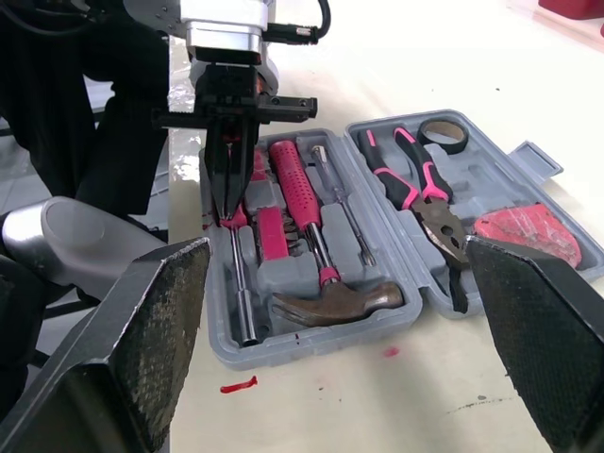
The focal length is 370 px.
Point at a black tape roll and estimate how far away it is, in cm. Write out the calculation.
Position in the image: (445, 132)
Edges: (420, 125), (467, 143)
Apparent size = √((467 - 420)² + (143 - 125)²) = 50 px
Physical size ≈ 4.3 cm
Depth = focal length · physical size / apparent size = 370 · 4.3 / 50 = 31.8 cm
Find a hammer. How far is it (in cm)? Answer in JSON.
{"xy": [341, 306], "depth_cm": 21.2}
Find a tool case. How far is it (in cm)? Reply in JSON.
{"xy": [489, 179], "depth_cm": 28.8}
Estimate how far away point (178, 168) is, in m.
0.34
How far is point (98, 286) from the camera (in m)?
0.37
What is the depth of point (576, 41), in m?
0.50
